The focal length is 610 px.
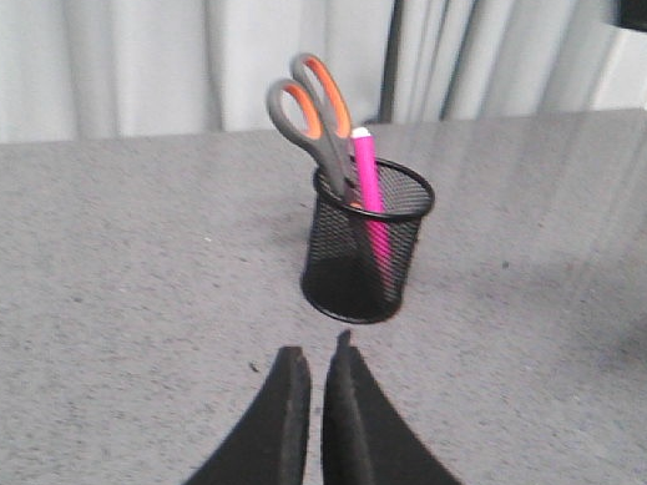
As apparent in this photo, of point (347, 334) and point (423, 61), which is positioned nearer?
point (347, 334)

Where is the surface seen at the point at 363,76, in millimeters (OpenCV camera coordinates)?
(50, -209, 767)

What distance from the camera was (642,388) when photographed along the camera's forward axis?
450 millimetres

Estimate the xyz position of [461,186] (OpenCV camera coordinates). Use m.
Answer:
(0.151, -0.061, 0.668)

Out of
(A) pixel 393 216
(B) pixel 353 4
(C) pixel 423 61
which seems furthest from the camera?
(C) pixel 423 61

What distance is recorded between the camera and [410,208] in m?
0.45

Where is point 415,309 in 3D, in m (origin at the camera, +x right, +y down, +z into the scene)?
(0.071, 0.052, 0.479)

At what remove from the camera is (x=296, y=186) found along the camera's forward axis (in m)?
0.60

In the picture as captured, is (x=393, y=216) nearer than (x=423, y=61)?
Yes

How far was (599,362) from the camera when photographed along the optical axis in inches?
18.39

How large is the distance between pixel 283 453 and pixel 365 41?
0.71 meters

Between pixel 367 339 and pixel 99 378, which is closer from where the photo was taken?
pixel 99 378

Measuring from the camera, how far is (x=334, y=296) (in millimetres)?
449

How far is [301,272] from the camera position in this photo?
49.3cm

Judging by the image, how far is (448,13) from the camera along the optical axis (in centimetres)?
76.3

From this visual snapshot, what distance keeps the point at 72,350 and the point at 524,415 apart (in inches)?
11.47

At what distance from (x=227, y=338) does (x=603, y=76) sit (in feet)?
2.62

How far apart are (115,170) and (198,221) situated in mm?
109

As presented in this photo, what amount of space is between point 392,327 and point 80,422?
0.714 feet

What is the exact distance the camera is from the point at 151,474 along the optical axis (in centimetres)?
33.0

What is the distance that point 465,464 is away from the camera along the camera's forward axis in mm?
370

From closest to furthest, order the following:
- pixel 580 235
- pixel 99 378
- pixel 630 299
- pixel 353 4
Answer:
1. pixel 99 378
2. pixel 630 299
3. pixel 580 235
4. pixel 353 4

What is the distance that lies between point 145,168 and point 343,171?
0.801 feet
